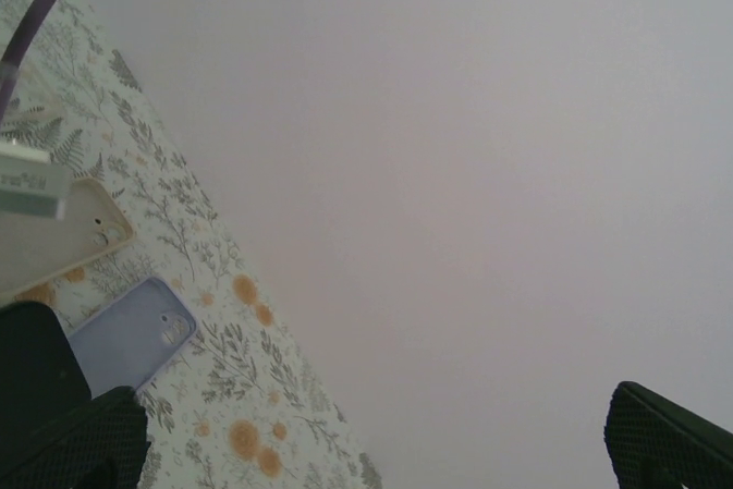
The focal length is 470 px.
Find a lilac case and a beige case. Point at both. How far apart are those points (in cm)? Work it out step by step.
Lilac case: pixel (130, 339), depth ~ 42.3 cm
Beige case: pixel (8, 249), depth ~ 36.9 cm
Difference across the image ~ 10.8 cm
Depth difference = 42.3 - 36.9 = 5.4 cm
Distance = sqrt(difference across the image**2 + depth difference**2) = sqrt(10.8**2 + 5.4**2) = 12.1 cm
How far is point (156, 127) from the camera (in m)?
0.576
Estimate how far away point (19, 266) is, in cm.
37.0
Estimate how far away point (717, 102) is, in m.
0.410
